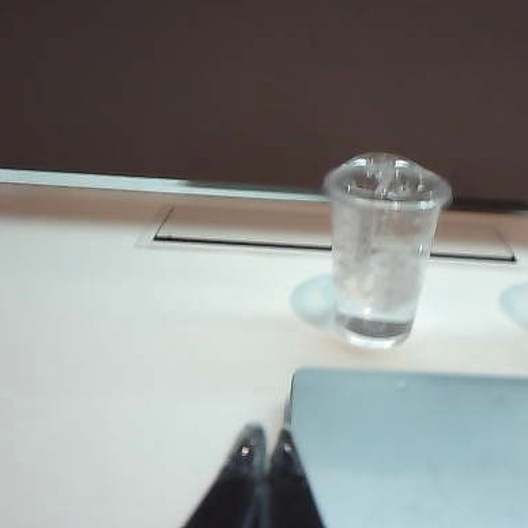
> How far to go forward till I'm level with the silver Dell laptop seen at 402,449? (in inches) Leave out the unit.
6.8
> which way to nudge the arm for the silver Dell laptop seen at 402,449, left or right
right
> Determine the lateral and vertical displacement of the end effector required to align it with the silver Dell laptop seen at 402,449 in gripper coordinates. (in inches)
right: 1.9; down: 8.3
